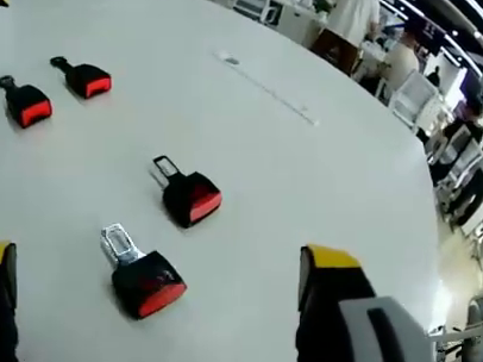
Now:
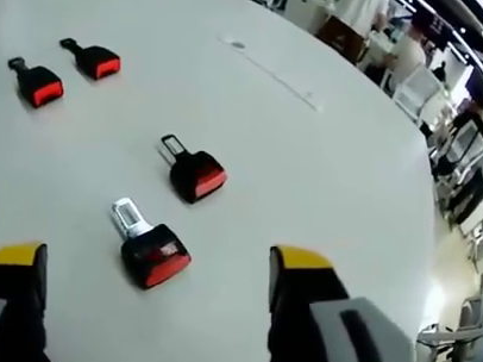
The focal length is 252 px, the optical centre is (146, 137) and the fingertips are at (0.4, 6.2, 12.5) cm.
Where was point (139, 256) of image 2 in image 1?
[131, 285]
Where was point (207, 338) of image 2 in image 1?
out of view
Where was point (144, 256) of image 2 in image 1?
[137, 285]
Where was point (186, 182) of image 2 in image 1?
[180, 206]
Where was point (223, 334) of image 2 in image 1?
[223, 361]
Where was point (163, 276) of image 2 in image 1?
[157, 306]
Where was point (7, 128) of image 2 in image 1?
out of view
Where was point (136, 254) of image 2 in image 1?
[127, 282]
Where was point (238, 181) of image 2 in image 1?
[234, 202]
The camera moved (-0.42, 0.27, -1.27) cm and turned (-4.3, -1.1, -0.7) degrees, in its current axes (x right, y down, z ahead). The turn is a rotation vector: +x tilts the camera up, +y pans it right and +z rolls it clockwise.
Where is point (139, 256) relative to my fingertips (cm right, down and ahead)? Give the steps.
In image 1: (131, 285)
Lens distortion: too large to triangulate
Depth by eye ≈ 19.1 cm
Right of the camera ≈ -0.5 cm
Down from the camera ≈ 9.8 cm
From the fingertips = (right, down, depth) − fingertips = (-0.5, 9.8, 19.1) − (0.4, 6.2, 12.5) = (-0.9, 3.6, 6.6) cm
Between the fingers? no
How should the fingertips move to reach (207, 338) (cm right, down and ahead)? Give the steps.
In image 1: out of view, so can't triangulate
Depth by eye ≈ 16.3 cm
Right of the camera ≈ 5.4 cm
Down from the camera ≈ 17.6 cm
From the fingertips = (right, down, depth) − fingertips = (5.4, 17.6, 16.3) − (0.4, 6.2, 12.5) = (5.0, 11.4, 3.8) cm
Between the fingers? no
